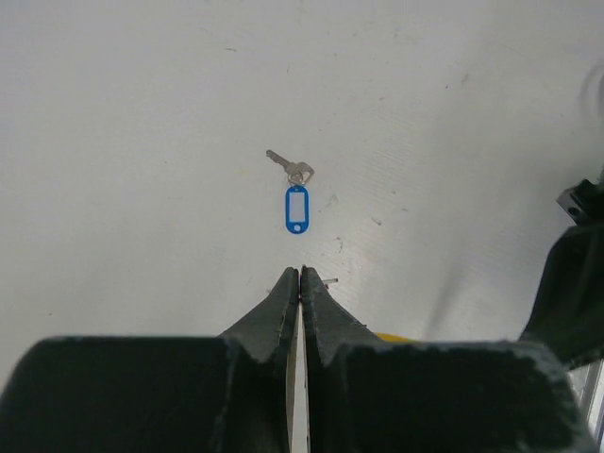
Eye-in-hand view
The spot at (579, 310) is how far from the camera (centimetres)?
The spot at (579, 310) sits about 17.0 cm away.
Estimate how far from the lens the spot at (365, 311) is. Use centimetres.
Looks like 33.4 cm.
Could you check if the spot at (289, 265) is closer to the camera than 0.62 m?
Yes.
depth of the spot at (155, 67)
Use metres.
Maybe 0.399 m.
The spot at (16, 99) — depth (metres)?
It's 0.382 m away.
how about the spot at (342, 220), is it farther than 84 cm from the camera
No.
